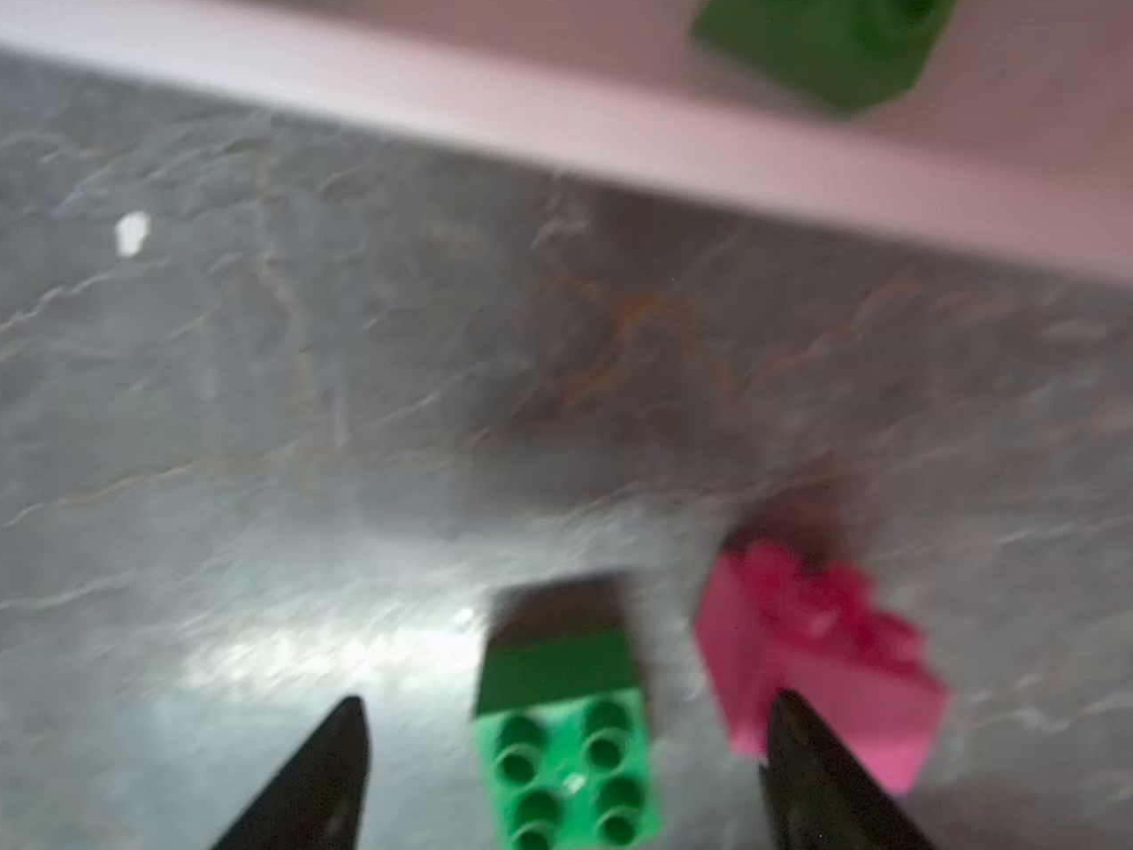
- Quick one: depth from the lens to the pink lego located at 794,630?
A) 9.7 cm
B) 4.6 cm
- A
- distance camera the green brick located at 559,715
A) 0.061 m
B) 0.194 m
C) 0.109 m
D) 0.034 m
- C
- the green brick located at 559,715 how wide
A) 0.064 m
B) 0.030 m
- B
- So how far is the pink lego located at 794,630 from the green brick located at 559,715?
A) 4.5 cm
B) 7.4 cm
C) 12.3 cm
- A
